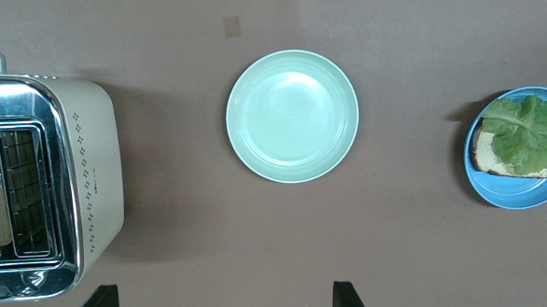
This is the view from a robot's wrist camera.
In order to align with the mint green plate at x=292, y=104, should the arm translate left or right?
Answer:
right
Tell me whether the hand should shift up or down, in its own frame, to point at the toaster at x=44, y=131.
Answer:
up
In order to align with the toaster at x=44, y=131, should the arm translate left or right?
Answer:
left
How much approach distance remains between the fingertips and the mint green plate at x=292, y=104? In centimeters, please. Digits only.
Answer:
40.1
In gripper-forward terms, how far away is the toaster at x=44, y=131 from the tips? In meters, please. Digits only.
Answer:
0.211
